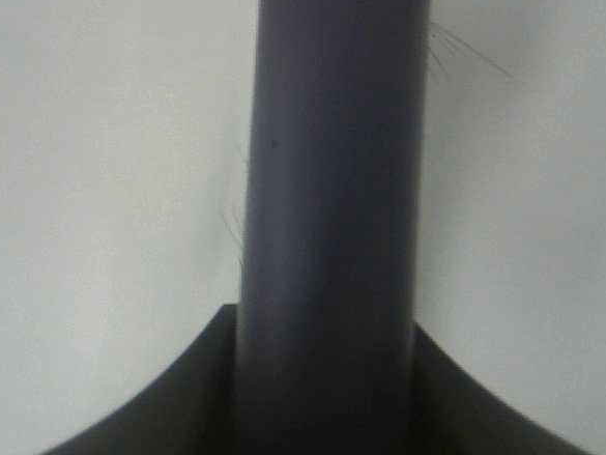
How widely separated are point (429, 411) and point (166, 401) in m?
0.038

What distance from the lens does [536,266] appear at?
229 mm

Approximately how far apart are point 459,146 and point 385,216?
14.8 cm

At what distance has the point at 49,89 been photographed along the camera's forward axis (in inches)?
8.13

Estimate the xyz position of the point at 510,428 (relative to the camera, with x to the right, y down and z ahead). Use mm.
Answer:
(28, 27, 71)

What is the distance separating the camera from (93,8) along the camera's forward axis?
201mm

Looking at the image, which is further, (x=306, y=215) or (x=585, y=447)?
(x=585, y=447)

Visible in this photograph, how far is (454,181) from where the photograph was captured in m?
0.219

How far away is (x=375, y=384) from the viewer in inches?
3.31

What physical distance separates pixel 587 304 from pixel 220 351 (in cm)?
19.9

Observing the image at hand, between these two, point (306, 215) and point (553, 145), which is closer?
point (306, 215)

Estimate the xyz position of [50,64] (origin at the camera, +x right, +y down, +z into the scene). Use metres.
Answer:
(-0.100, -0.064, 0.205)

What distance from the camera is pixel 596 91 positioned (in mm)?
213

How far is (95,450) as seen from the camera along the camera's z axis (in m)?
0.065

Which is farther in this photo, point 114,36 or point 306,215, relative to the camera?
point 114,36

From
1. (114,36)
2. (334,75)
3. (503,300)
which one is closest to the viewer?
(334,75)

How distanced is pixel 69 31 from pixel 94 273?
0.322ft

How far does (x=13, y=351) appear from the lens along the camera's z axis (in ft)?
0.750

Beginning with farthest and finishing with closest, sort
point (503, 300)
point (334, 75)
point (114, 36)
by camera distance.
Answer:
1. point (503, 300)
2. point (114, 36)
3. point (334, 75)

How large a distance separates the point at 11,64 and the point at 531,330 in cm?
24.5

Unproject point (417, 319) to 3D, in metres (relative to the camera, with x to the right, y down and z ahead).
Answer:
(0.051, 0.041, 0.232)

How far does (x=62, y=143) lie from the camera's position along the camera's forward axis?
0.693 feet
